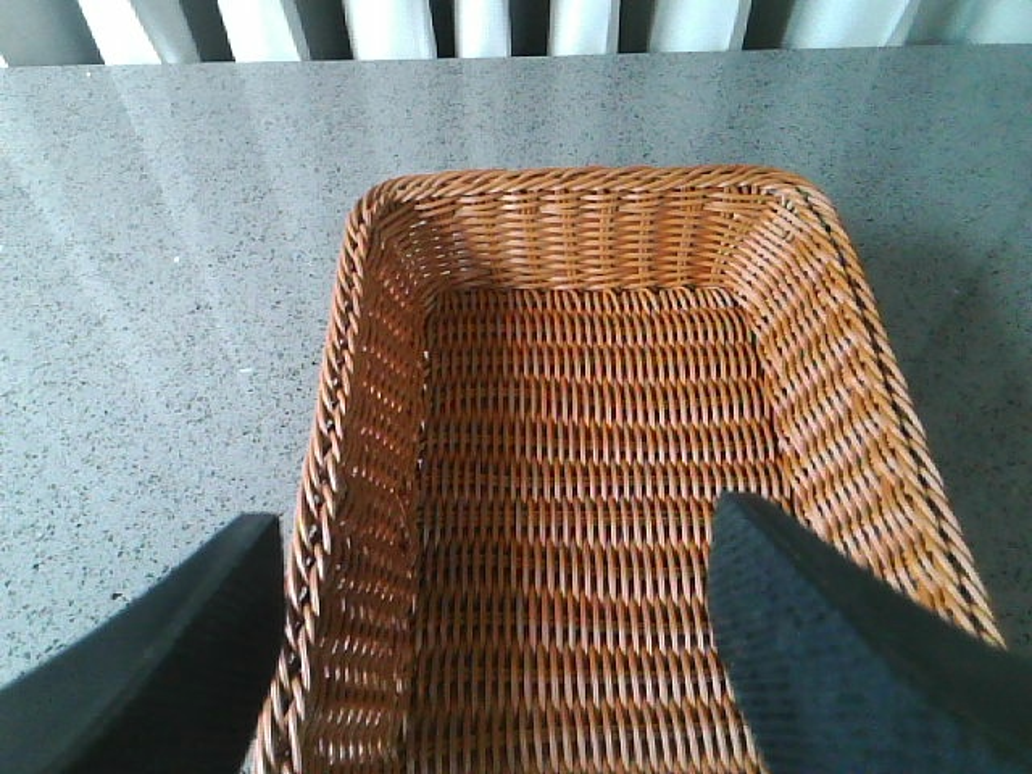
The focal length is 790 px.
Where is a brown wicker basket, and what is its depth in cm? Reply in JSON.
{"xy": [571, 353], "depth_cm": 40.9}
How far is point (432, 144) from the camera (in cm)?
53.6
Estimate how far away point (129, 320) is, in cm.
44.0
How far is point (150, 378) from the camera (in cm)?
41.6
